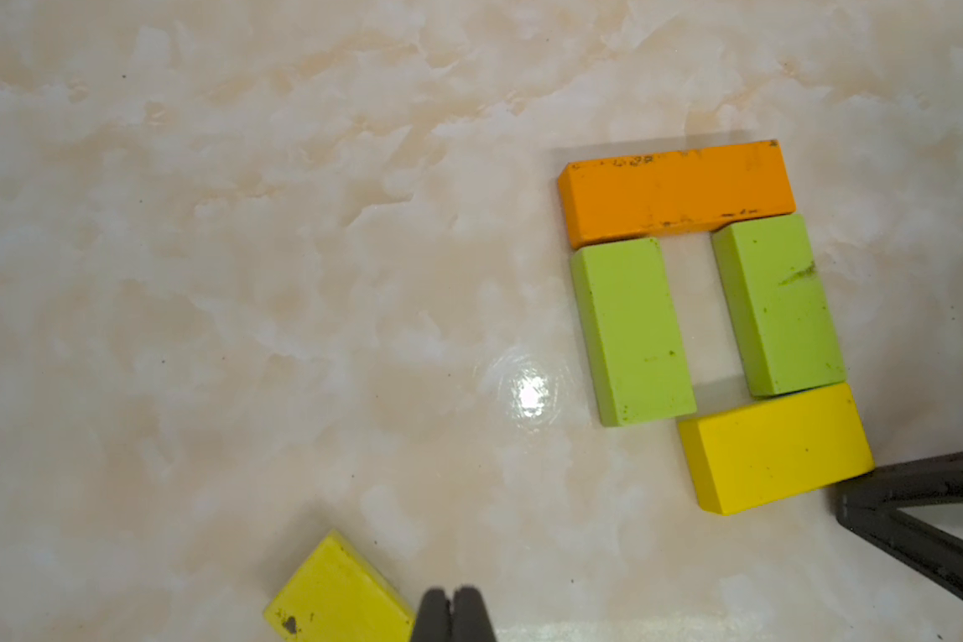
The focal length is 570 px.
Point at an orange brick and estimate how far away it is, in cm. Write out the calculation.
Position in the image: (678, 191)
Opposite edges: (562, 206), (787, 178)
Apparent span = √((787 - 562)² + (206 - 178)²) = 227 px
Actual span ≈ 8.9 cm
Depth = focal length · actual span / apparent span = 570 · 8.9 / 227 = 22.3 cm
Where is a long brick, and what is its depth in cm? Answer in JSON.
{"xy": [340, 624], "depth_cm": 16.8}
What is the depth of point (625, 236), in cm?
20.5
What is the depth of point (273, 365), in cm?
19.5
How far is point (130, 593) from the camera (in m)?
0.177
